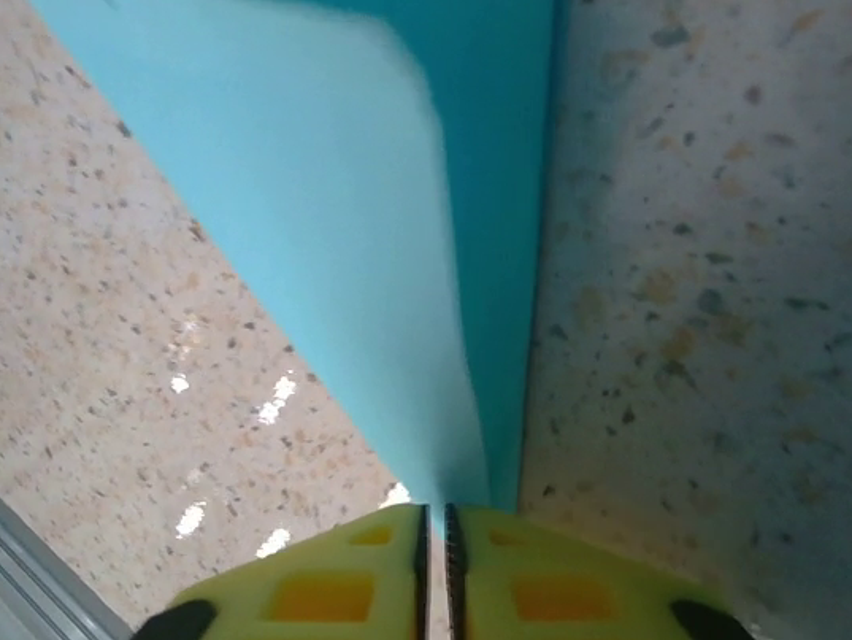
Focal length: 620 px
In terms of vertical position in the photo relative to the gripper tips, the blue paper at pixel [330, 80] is further up.
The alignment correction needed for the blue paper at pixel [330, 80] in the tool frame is 1.4 centimetres left and 6.3 centimetres up.
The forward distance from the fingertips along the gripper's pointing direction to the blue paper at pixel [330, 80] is 1.2 centimetres.
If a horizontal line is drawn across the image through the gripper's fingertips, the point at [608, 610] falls below it.
